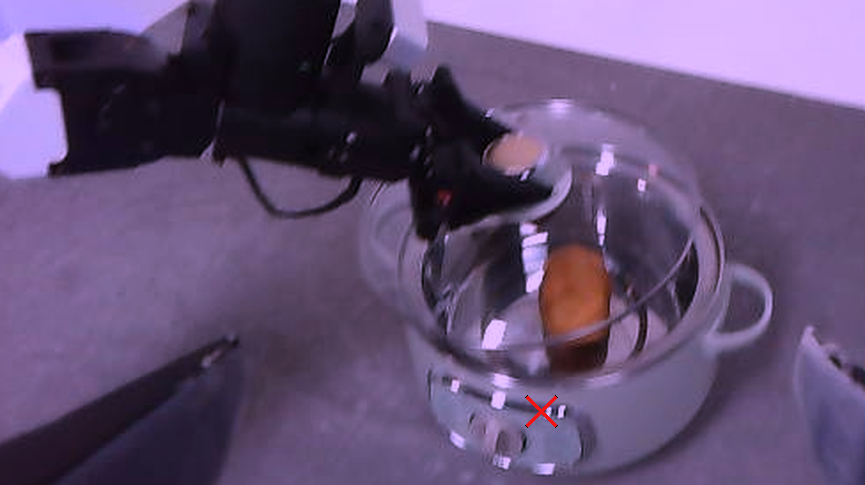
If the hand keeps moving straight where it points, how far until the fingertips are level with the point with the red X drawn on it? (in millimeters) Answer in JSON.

{"estimate_mm": 312}

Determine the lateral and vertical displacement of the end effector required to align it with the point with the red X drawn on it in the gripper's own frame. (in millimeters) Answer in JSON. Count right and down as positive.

{"right_mm": 4, "down_mm": 235}

